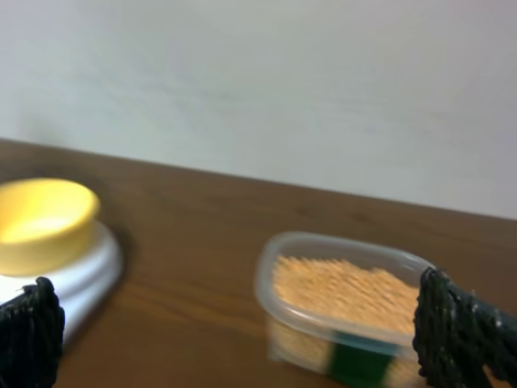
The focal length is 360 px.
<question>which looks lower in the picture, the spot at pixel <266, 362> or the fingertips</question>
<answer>The spot at pixel <266, 362>.</answer>
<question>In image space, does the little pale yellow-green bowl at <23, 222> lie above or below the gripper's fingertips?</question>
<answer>Above.</answer>
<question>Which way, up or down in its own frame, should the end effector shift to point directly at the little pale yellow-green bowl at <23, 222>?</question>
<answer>Down.</answer>
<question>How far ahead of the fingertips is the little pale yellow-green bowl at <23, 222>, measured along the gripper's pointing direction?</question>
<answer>9.9 in.</answer>
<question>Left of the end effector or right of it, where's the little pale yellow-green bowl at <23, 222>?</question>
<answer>Left.</answer>
